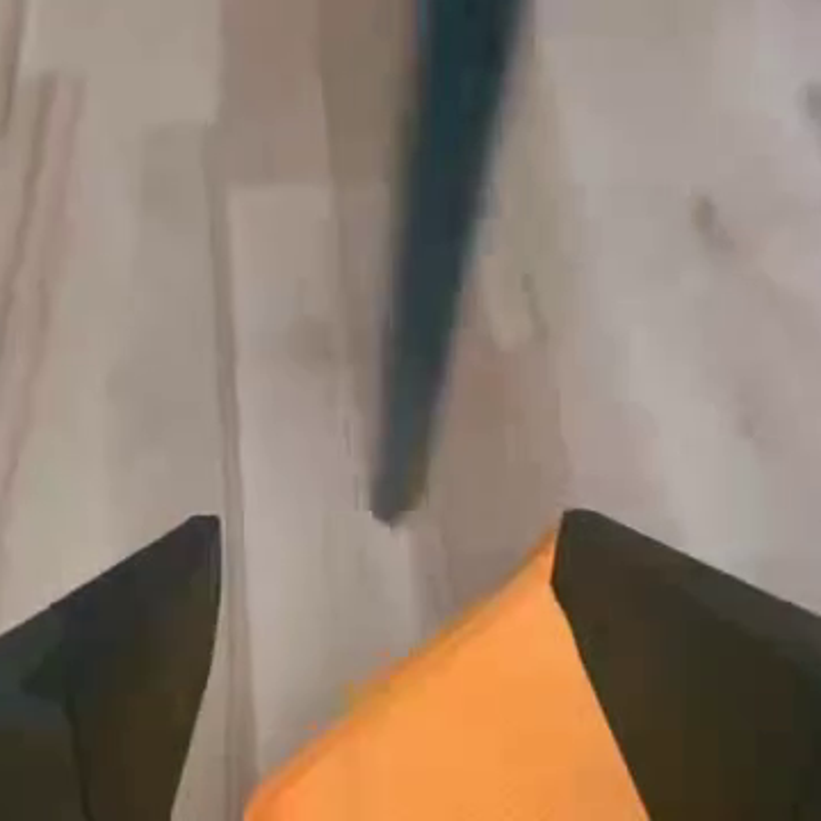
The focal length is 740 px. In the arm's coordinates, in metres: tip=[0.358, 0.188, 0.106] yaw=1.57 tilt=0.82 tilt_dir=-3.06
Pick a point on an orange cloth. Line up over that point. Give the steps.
Orange cloth: at (466, 719)
Where the gripper would land: (396, 652)
Gap right in the picture ~ 0.016 m
Gap up in the picture ~ -0.019 m
Picture right, in the arm's axes = (cos(yaw), sin(yaw)) = (cos(1.57), sin(1.57)) = (0.001, 1.000)
Picture up, in the arm's axes = (-sin(yaw), cos(yaw)) = (-1.000, 0.001)
Move = gap right * picture right + gap up * picture up = 0.016 * (0.001, 1.000) + (-0.019) * (-1.000, 0.001) = (0.019, 0.016) m
Goal = tip + move = (0.358, 0.188) + (0.019, 0.016) = (0.377, 0.204) m
Distance to move = sqrt(0.019**2 + 0.016**2) = 0.025 m
Lined up to begin with (within 0.02 m)? 0.025 >= 0.02, so no
